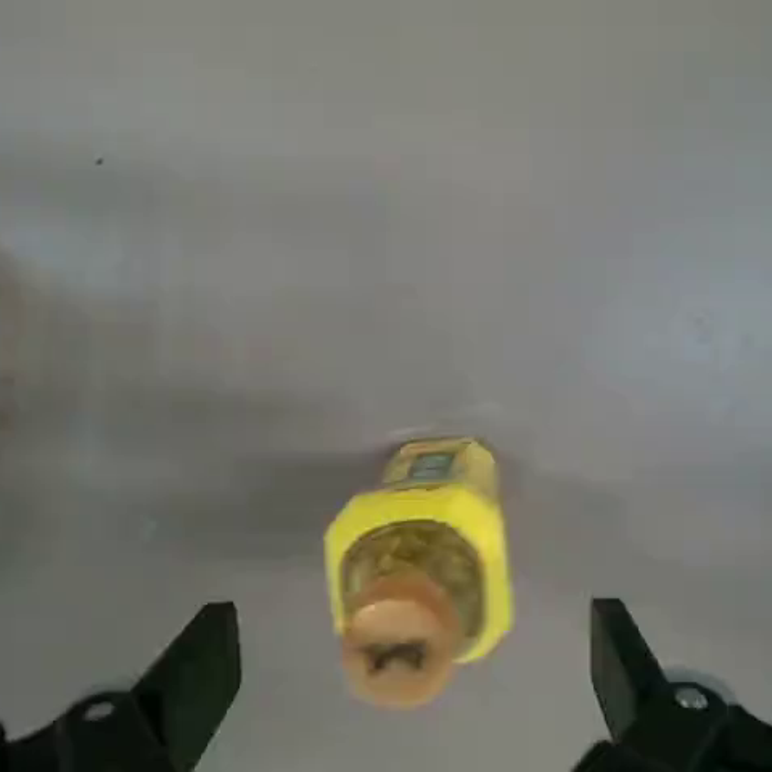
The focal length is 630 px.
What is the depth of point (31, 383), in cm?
37.7
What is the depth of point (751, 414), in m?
0.360
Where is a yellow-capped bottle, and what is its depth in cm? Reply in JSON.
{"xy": [417, 566], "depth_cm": 19.7}
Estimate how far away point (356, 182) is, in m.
0.365
